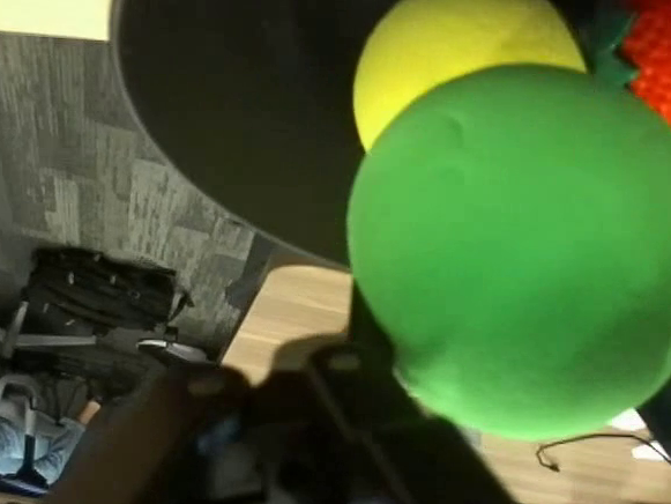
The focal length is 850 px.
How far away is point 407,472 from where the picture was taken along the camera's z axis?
3.62 inches

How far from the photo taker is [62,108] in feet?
5.469

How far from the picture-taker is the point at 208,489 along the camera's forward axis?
4.41 inches

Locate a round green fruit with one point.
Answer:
(532, 241)

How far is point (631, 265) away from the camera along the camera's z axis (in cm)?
12.8

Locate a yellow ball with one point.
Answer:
(464, 38)

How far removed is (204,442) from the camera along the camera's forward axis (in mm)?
110

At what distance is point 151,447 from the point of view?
0.105 m

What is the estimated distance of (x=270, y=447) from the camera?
0.117 metres
